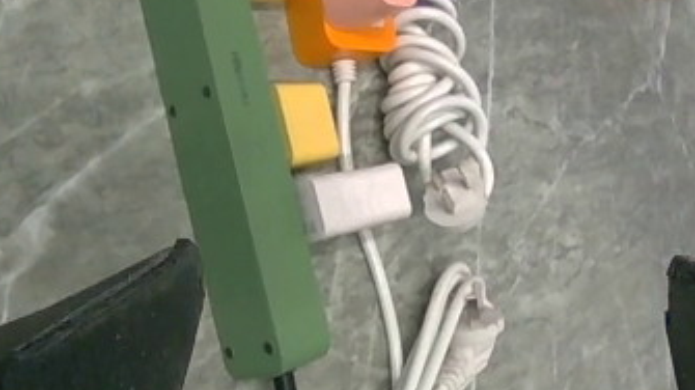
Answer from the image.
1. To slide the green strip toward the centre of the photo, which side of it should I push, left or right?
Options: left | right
left
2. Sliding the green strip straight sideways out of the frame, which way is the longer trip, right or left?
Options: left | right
right
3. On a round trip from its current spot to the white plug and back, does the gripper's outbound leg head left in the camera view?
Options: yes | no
yes
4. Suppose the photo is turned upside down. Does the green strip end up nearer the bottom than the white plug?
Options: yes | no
yes
